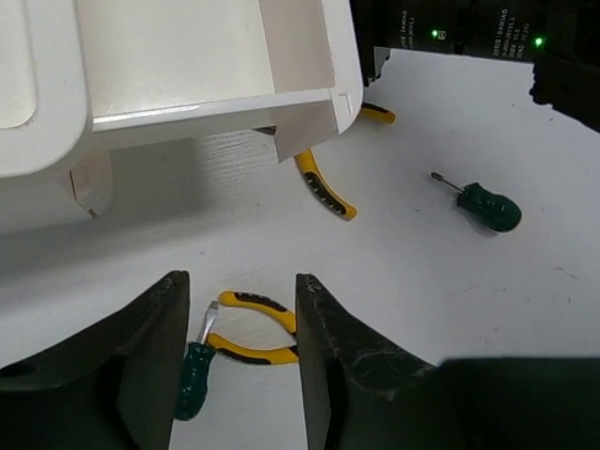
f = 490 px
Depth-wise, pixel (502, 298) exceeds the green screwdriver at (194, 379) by 13.8 cm.
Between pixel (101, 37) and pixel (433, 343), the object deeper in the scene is pixel (433, 343).
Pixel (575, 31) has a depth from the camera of 25.3 cm.
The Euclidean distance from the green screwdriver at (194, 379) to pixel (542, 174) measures 42.0 cm.
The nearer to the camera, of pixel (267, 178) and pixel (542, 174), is pixel (267, 178).
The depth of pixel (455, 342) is 49.3 cm.
